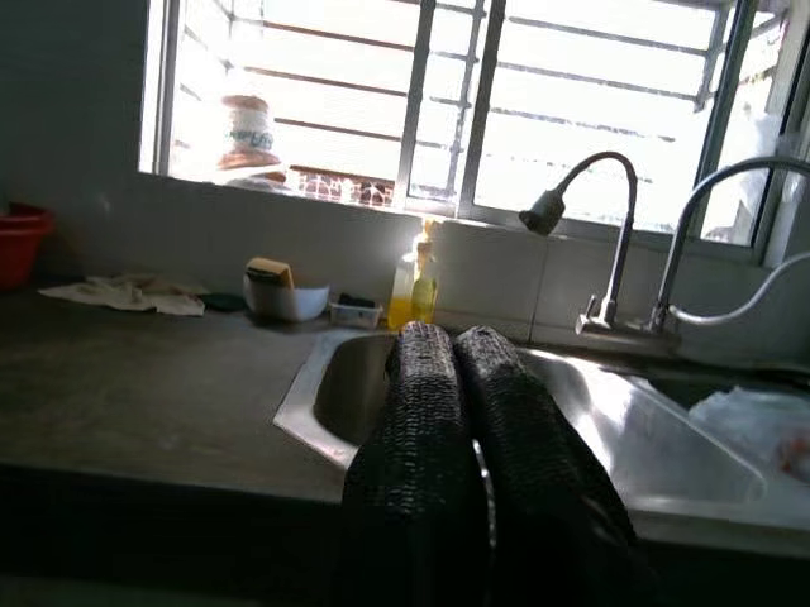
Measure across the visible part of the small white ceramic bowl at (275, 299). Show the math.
True size ≈ 11.5 cm
Edges: (245, 296), (325, 306)
Size in pixels = √((325 - 245)² + (306 - 296)²) = 81 px
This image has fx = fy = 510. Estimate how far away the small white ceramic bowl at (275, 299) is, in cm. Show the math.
Distance from the camera = focal length × true size / size in pixels = 510 × 11.5 / 81 = 72.4 cm
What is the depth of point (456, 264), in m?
0.85
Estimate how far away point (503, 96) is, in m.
0.91
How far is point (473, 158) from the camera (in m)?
0.89
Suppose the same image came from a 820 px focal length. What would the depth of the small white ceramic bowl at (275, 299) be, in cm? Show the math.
Distance from the camera = focal length × true size / size in pixels = 820 × 11.5 / 81 = 116.4 cm
